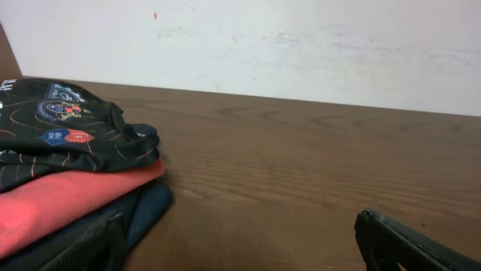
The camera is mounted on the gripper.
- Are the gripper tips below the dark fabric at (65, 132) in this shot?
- Yes.
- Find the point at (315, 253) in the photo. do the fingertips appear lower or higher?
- Higher.
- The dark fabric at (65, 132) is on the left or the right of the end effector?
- Left.
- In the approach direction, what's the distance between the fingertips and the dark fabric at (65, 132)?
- About 0.122 meters.
